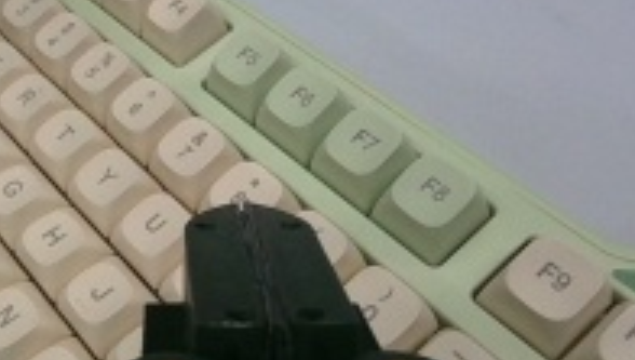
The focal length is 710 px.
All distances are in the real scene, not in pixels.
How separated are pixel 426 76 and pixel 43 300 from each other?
0.439 ft

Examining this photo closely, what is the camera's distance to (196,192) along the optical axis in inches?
6.30

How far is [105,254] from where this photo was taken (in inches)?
5.99

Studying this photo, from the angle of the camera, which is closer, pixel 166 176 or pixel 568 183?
pixel 166 176

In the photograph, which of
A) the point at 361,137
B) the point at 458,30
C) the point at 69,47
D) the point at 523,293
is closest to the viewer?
the point at 523,293

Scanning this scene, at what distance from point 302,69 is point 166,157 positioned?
39 millimetres

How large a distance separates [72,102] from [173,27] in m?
0.033

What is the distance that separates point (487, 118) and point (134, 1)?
0.106 meters

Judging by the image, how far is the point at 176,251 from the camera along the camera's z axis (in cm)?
15.1

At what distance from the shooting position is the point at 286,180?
0.163 m

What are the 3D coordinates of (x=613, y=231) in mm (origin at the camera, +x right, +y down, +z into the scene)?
(72, 13, 192)

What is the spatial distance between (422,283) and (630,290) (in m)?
0.036

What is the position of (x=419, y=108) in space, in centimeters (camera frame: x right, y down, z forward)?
(2.9, -2.1, 21.7)

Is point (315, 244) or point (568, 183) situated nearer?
point (315, 244)

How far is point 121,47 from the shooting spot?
0.191m

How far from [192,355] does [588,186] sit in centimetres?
15.4

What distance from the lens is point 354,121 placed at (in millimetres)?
162

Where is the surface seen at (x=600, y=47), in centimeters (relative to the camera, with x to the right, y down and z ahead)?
(8.3, -4.0, 23.3)

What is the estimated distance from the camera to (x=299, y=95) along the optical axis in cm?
16.8

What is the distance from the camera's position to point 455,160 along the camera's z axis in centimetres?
16.4

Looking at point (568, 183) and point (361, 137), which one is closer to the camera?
point (361, 137)

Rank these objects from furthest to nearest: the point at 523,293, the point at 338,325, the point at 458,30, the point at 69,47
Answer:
the point at 458,30 > the point at 69,47 > the point at 523,293 > the point at 338,325

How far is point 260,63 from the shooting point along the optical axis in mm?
175
